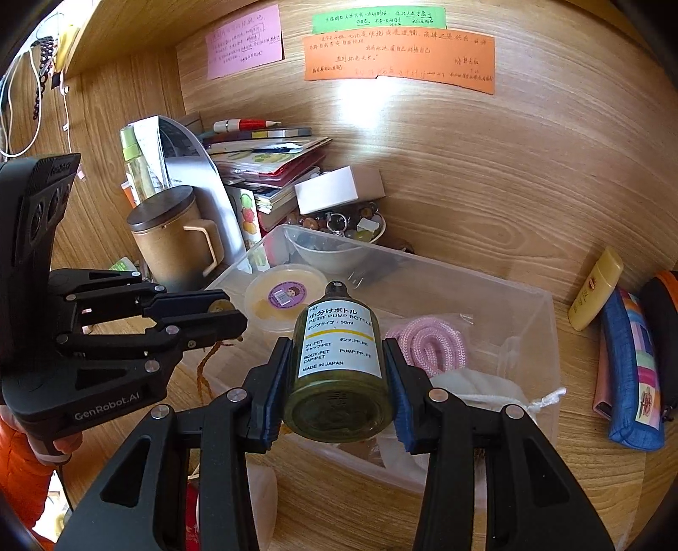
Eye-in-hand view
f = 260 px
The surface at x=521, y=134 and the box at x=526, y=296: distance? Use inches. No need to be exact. 6 inches
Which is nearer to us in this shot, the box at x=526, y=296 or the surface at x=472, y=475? the surface at x=472, y=475
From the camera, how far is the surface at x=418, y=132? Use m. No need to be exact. 0.23 metres
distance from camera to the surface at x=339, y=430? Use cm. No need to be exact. 9 centimetres
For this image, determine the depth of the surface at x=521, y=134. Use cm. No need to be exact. 17 centimetres
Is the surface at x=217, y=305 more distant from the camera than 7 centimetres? yes
